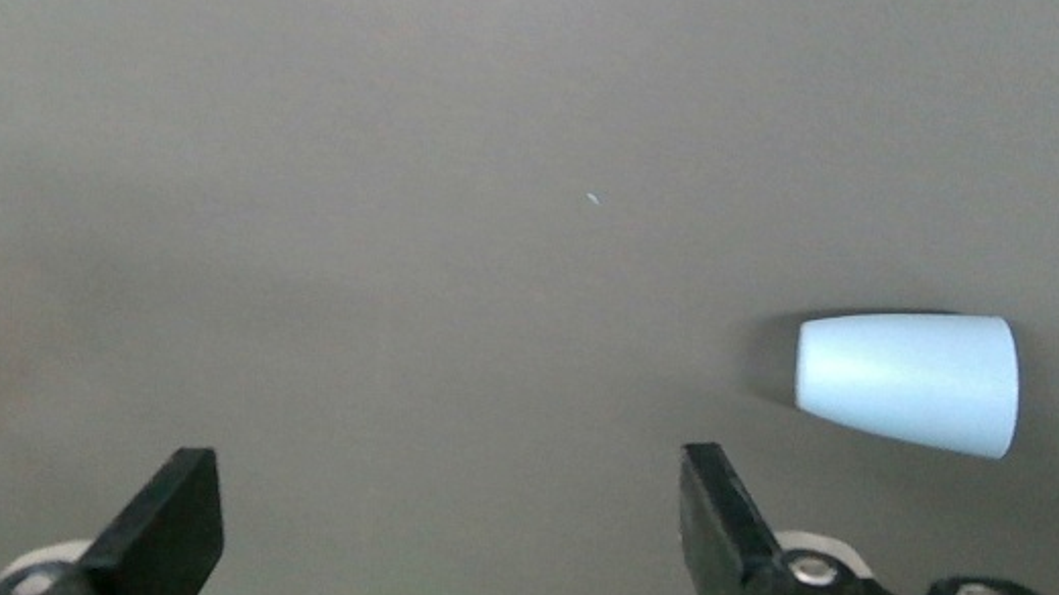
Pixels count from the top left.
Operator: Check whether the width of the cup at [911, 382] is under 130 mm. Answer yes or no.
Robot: yes
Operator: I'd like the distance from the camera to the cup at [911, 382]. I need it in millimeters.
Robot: It's about 426 mm away.
